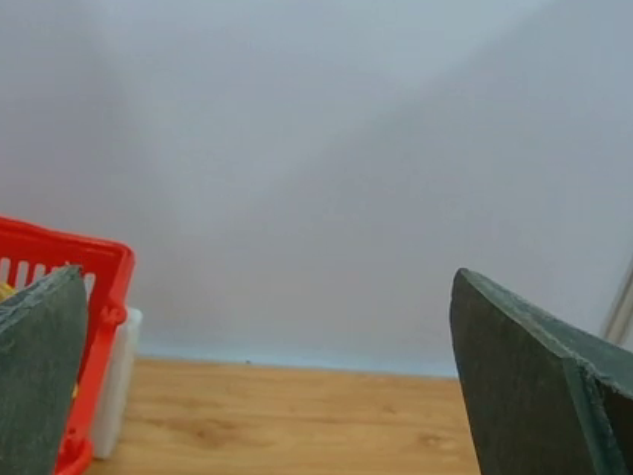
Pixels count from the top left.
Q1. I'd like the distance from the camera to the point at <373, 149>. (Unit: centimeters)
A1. 90.9

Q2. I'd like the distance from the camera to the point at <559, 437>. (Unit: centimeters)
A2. 9.6

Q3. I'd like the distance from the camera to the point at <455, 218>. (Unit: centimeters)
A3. 99.1

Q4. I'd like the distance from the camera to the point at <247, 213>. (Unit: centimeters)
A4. 89.4

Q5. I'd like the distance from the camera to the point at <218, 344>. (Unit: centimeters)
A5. 95.9

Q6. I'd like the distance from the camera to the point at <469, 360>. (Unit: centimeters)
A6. 13.8

